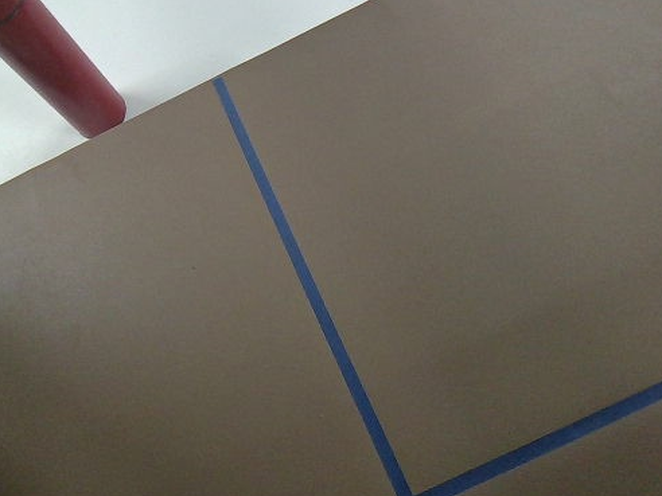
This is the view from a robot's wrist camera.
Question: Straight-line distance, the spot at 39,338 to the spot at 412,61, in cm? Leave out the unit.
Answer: 39.8

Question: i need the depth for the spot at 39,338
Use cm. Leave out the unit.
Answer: 51.5

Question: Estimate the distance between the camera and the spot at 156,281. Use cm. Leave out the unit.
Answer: 51.6

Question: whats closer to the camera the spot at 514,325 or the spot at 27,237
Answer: spot at 514,325

